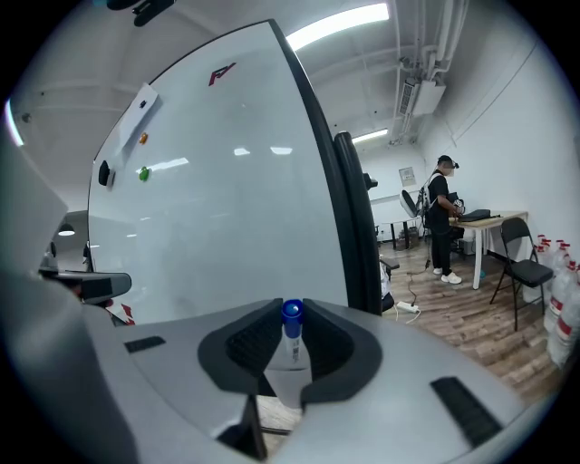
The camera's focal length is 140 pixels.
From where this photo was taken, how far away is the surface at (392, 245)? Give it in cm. ~359.3cm
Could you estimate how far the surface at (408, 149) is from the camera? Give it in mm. ~3263mm
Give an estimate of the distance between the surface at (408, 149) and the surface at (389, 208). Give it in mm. ~2121mm
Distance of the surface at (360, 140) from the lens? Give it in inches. ~115.1in
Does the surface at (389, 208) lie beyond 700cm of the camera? no
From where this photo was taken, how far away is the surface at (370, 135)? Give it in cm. ~268.2cm
